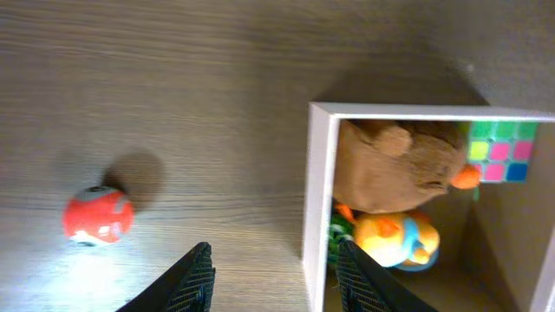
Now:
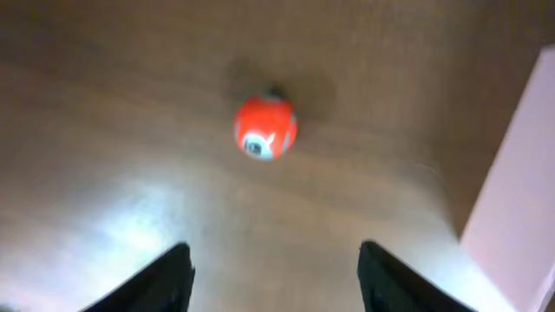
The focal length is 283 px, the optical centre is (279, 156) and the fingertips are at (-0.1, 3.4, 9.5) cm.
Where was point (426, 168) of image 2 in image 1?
[258, 212]
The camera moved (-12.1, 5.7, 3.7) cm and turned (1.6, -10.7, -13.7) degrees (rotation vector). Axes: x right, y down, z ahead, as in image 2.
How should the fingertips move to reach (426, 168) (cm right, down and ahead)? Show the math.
Same point in image 1: (258, 212)
Lens distortion: small
With the camera's turn undone = (258, 212) rotated by (-1.6, 10.7, 13.7) degrees = (297, 220)
Parallax in x = 297 − 426 = -129 px
Pixels from centre = 297 − 279 = 18 px
Depth = (focal length × move right − pixels from centre × move ahead) / parallax = (283 × (-12.1) − 18 × 3.7) / (-129) = (-3424.3 − 66.6) / (-129) = -3490.9 / (-129) = 27.1 cm
Right of the camera = (x − centre x) × depth / focal length = (426 − 279) × 27.1 / 283 = 14.1 cm
Down from the camera = (y − centre y) × depth / focal length = (168 − 156) × 27.1 / 283 = 1.1 cm
From the fingertips = (right, down, depth) − fingertips = (14.1, 1.1, 27.1) − (-0.1, 3.4, 9.5) = (14.2, -2.3, 17.6) cm
Would the fingertips close on that exact spot? no
